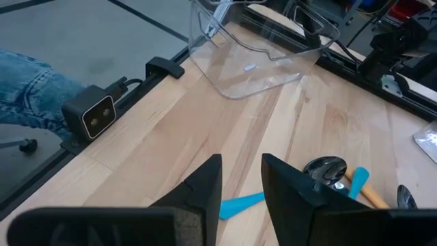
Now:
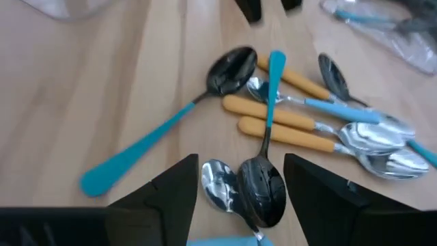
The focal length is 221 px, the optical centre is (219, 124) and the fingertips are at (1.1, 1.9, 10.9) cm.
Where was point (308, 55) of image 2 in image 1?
[389, 179]
